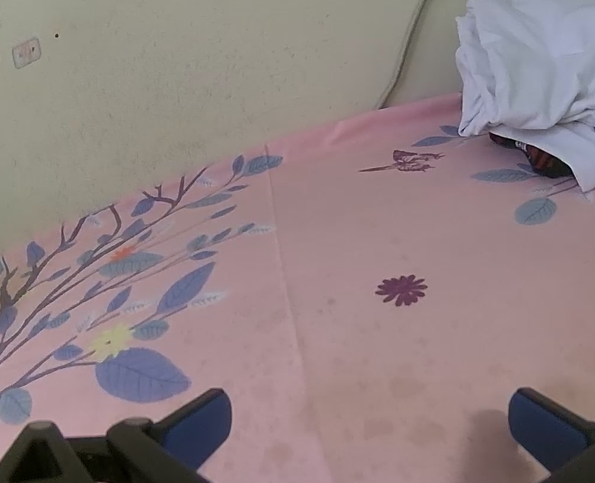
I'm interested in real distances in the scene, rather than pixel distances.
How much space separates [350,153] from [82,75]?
29.5 centimetres

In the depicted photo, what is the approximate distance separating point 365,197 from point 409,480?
0.236m

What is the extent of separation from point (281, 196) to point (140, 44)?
0.221m

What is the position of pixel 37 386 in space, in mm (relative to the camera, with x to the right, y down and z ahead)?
(-164, 81, 227)

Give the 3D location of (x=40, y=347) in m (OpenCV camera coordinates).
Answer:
(-0.184, 0.067, 0.266)

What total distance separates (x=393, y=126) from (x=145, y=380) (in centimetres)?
37.4

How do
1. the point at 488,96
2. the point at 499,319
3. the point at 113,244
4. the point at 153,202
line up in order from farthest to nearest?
1. the point at 153,202
2. the point at 113,244
3. the point at 488,96
4. the point at 499,319

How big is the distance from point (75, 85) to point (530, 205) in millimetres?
433

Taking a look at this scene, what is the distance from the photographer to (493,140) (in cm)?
36.7

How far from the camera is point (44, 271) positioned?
39.0 centimetres

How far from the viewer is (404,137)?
44.6 cm

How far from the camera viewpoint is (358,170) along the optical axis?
0.393m

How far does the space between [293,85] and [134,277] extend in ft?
0.857

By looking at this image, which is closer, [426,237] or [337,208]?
[426,237]

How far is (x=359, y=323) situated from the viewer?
0.682 ft

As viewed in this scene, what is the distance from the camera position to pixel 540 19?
1.019 feet

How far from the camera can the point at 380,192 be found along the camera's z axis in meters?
0.335

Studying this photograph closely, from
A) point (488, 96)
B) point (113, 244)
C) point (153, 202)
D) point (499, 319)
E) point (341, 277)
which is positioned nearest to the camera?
point (499, 319)

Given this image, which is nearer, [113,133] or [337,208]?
[337,208]

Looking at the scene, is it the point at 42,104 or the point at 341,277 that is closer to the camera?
the point at 341,277

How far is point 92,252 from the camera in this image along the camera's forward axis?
0.392m

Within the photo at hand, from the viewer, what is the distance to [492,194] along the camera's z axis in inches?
11.42

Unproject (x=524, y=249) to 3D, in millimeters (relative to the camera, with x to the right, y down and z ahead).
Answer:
(126, 2, 224)
